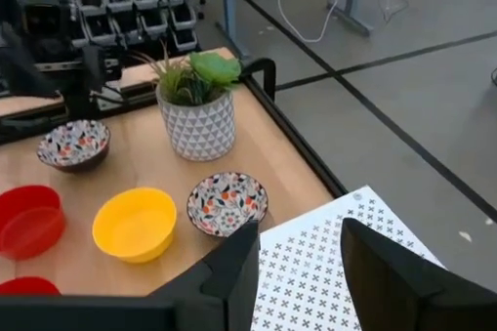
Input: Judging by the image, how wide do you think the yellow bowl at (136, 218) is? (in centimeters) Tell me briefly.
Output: The span of the yellow bowl at (136, 218) from edge to edge is 11.4cm.
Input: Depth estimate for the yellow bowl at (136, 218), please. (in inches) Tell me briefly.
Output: From the lens, the yellow bowl at (136, 218) is about 19.8in away.
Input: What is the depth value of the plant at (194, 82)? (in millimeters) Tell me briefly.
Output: In this image, the depth of the plant at (194, 82) is roughly 504mm.
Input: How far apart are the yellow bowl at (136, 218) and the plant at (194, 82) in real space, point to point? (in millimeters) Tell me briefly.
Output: The yellow bowl at (136, 218) and the plant at (194, 82) are 237mm apart.
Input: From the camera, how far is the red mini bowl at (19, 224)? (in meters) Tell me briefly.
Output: The camera is separated from the red mini bowl at (19, 224) by 0.497m.
